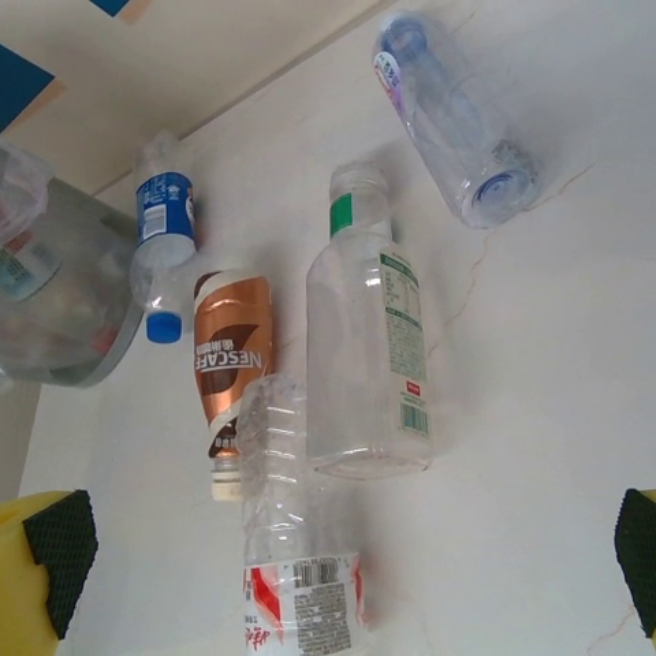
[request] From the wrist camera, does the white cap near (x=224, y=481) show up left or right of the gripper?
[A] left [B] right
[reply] [A]
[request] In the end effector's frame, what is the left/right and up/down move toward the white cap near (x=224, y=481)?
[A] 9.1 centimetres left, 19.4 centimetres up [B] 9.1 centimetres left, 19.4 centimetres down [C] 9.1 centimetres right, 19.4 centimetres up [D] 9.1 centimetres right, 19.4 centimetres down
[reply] [B]
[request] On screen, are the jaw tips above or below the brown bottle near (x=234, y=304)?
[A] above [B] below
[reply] [B]
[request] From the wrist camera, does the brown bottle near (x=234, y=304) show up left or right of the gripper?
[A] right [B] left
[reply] [B]
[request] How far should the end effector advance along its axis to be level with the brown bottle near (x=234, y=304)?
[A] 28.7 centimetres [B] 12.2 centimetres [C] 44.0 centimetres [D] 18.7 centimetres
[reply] [A]
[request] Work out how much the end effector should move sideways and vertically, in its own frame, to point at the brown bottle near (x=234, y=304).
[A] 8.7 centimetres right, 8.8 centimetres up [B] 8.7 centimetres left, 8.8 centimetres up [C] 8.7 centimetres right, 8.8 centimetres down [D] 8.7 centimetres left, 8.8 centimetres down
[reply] [D]
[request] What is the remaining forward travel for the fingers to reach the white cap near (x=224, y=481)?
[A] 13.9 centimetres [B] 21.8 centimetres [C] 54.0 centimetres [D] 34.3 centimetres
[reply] [B]
